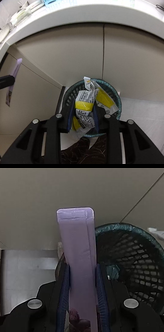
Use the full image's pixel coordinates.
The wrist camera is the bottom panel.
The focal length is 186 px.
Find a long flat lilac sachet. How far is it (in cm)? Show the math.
Position in the image: (77, 245)
Opposite edges: (74, 208), (81, 317)
Span in the image = √((81 - 74)² + (317 - 208)²) = 109 px
Physical span ≈ 7.7 cm
Distance = focal length × physical span / span in the image = 186 × 7.7 / 109 = 13.1 cm
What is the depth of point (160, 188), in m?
0.326
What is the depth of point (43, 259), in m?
0.879
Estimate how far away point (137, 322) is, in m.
0.065
